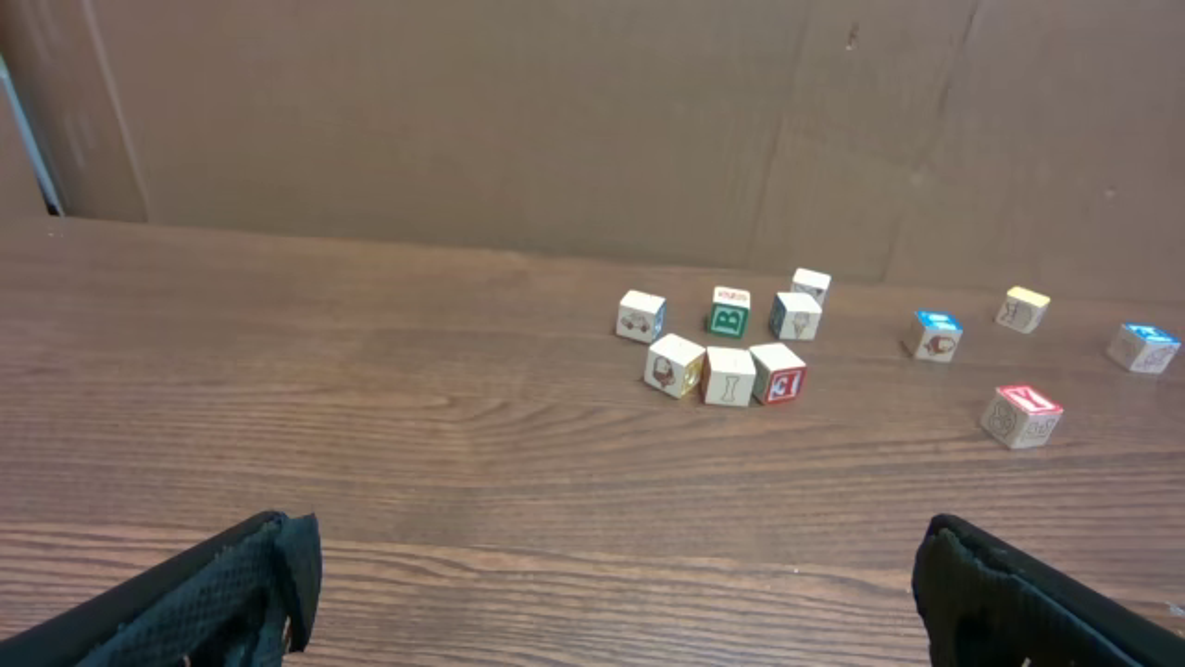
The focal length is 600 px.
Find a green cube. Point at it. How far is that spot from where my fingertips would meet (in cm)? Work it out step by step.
Where the fingertips would meet: pixel (589, 549), depth ≈ 9.5 cm
Green cube: pixel (732, 321), depth ≈ 48.7 cm
Forward = object depth - fingertip depth = 48.7 - 9.5 = 39.2 cm
Right of the fingertips ≈ 11.1 cm
Down from the fingertips ≈ -4.6 cm
Straight-line distance = sqrt(forward^2 + right^2 + down^2) = sqrt(39.2^2 + 11.1^2 + (-4.6)^2) = 41.0 cm
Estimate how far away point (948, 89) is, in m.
0.535
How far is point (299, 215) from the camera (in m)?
0.619
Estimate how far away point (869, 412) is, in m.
0.422
